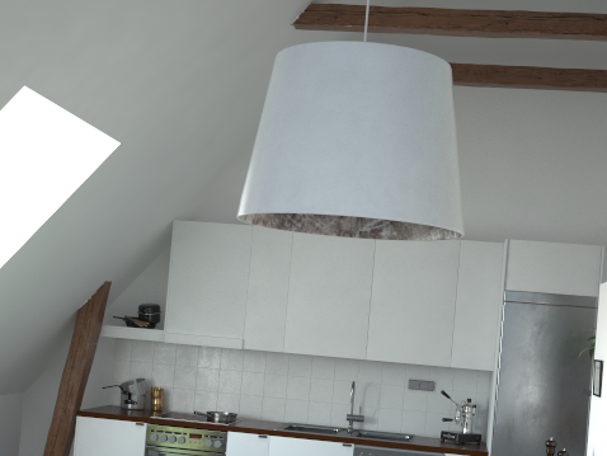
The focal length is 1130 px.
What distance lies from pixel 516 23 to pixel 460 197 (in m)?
3.67

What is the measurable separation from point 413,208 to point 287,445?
485 centimetres

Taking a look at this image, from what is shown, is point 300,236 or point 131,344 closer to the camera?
point 300,236

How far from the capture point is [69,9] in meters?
4.72

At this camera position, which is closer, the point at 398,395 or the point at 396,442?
the point at 396,442

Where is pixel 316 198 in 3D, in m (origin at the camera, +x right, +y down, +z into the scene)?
(0.04, -0.08, 3.16)

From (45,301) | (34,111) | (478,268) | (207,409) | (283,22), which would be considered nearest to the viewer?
(34,111)

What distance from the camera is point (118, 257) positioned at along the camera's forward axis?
7.98 meters

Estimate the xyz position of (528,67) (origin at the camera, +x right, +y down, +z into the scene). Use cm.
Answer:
(159, -112, 811)

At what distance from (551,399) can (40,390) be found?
3959mm

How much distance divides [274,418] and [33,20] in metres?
4.65

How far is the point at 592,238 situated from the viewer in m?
8.35

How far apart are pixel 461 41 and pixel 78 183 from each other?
356cm

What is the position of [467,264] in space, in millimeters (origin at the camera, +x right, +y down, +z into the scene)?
(1160, 264, 7998)

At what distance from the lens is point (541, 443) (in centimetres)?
750

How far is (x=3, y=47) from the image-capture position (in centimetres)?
453

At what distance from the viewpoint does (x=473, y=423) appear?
833 centimetres

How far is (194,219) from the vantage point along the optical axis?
8771 mm

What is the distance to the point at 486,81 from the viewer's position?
26.7 feet

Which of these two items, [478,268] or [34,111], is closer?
[34,111]

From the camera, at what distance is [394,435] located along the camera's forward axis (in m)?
8.34

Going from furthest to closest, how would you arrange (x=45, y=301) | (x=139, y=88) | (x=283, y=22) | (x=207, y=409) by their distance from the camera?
1. (x=207, y=409)
2. (x=45, y=301)
3. (x=283, y=22)
4. (x=139, y=88)

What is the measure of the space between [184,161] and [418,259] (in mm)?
1825
